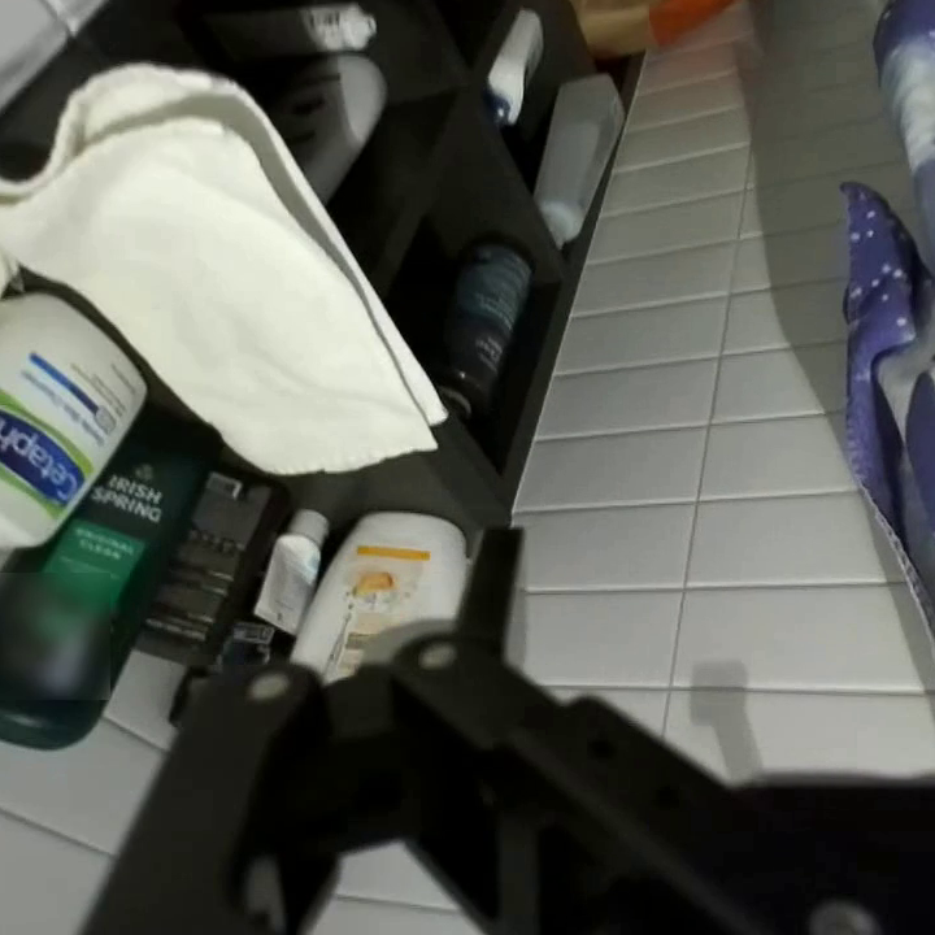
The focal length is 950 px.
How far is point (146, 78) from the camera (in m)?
0.43
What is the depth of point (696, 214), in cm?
92.2
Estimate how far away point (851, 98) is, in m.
0.95
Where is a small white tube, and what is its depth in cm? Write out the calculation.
Pixel: (290, 579)
Opposite edges: (275, 626), (311, 512)
Apparent size = √((311 - 275)² + (626 - 512)²) = 120 px
True size ≈ 8.8 cm
Depth = focal length · true size / apparent size = 950 · 8.8 / 120 = 69.7 cm
